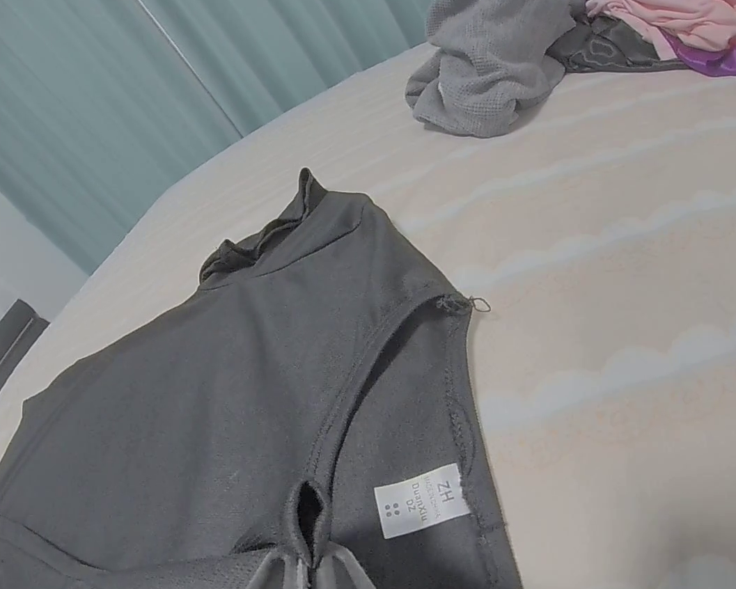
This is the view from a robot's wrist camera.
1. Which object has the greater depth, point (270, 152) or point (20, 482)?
Point (270, 152) is the more distant one.
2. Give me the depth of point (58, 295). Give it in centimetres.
193 cm, roughly.
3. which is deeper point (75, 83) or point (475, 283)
That's point (75, 83).
